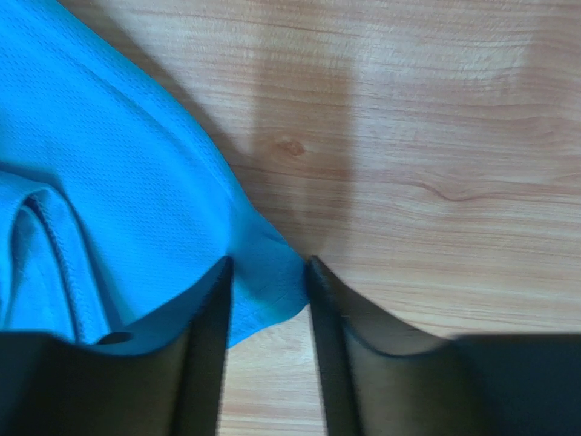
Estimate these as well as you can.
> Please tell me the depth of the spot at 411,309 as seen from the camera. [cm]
16.3
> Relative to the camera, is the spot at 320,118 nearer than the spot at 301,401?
Yes.
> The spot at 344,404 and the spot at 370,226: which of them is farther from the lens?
spot at 370,226
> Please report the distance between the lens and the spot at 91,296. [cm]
15.2
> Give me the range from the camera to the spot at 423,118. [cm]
12.7
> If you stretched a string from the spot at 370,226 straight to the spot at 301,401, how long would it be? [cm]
9.9
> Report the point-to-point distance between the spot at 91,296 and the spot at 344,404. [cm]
11.8
